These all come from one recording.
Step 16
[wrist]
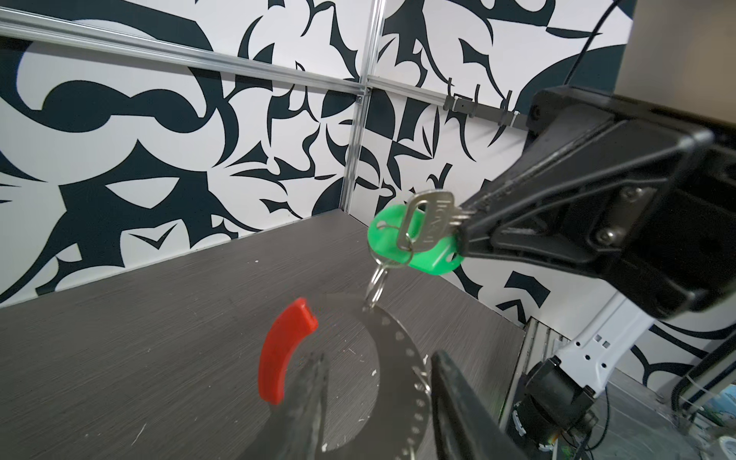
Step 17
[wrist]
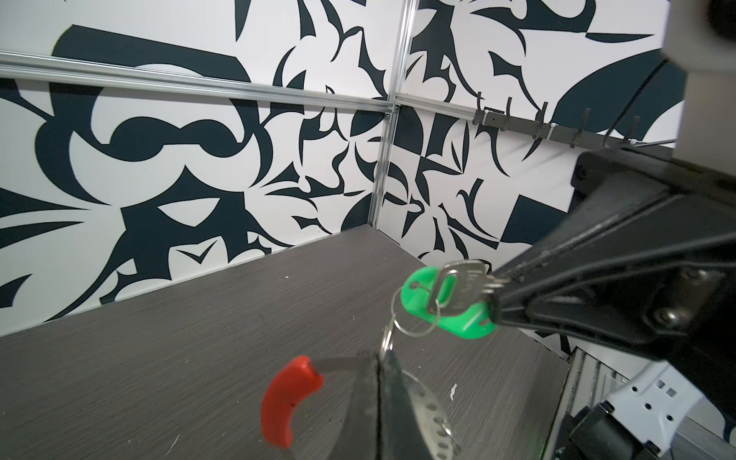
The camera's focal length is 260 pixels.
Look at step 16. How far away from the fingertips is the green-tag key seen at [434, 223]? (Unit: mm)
Approximately 54mm.

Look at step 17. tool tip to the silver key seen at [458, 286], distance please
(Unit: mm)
Around 42mm to the silver key seen at [458, 286].

